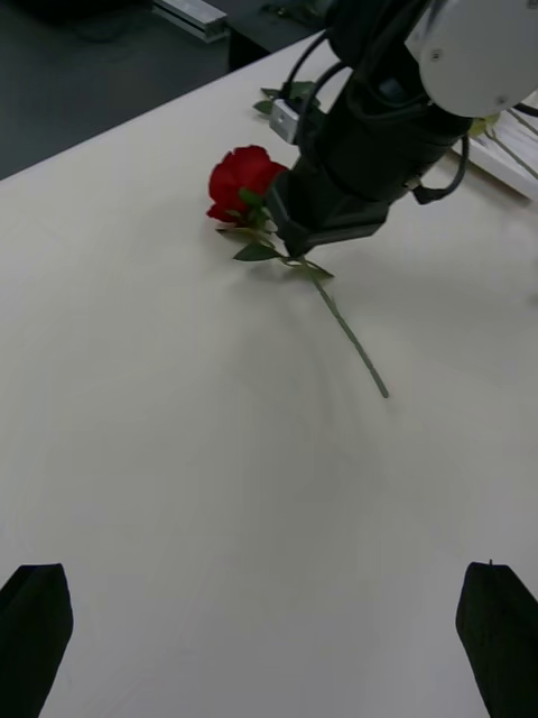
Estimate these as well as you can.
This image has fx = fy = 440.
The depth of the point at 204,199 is 53.0 centimetres.
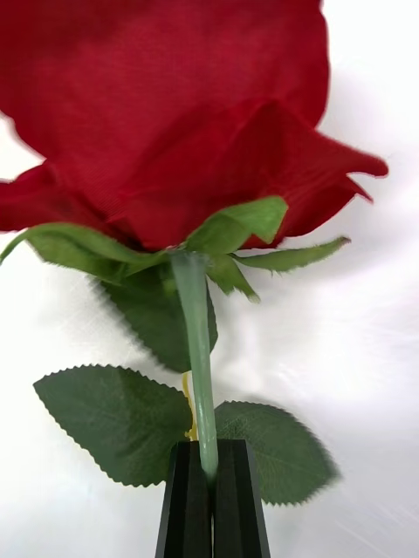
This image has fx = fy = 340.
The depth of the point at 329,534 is 13.5 centimetres.
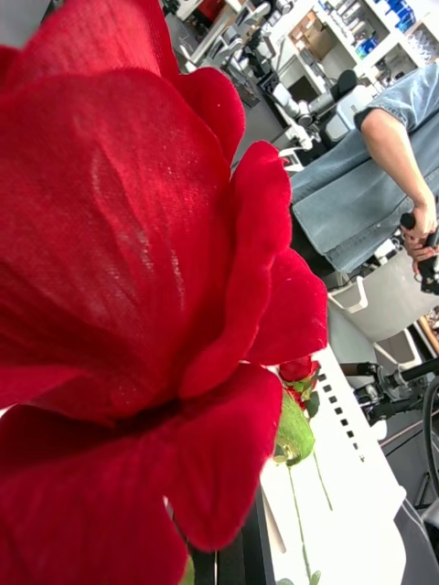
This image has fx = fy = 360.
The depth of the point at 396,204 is 120.5 centimetres.
